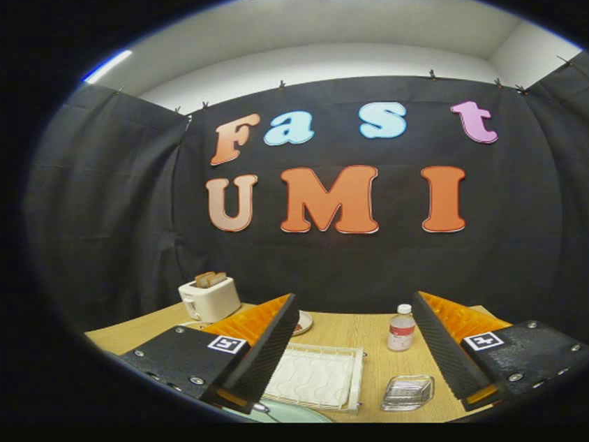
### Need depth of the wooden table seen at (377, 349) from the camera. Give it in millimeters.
425 mm.

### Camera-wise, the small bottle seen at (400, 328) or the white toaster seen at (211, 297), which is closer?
The small bottle.

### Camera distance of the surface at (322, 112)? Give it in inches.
30.2 in.

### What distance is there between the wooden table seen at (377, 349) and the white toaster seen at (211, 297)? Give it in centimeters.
49.2 cm.

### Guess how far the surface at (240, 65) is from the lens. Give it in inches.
40.1 in.

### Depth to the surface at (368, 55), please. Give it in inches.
30.7 in.

